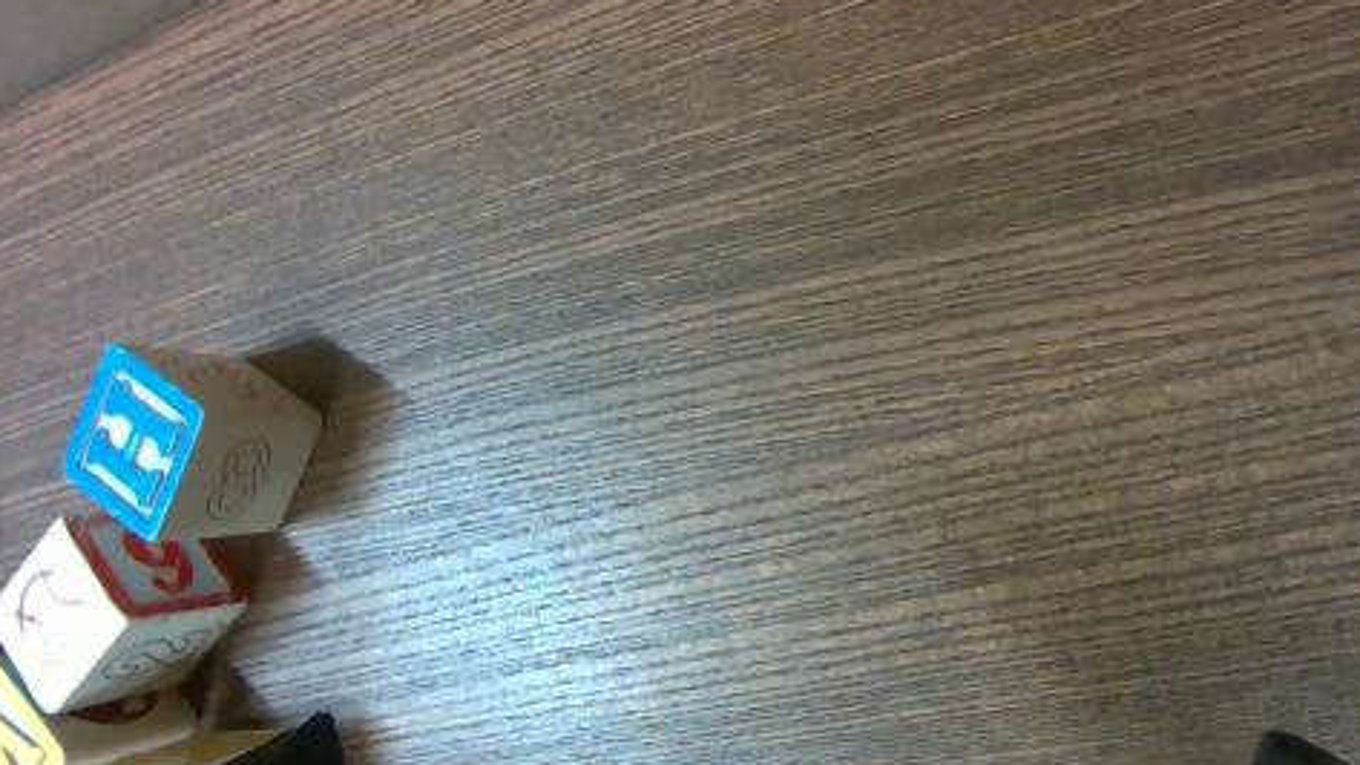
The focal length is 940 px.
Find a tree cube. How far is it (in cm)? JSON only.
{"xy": [191, 441], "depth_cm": 17.7}
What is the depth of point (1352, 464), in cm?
14.4
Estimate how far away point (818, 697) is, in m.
0.169
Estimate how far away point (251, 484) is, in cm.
19.4
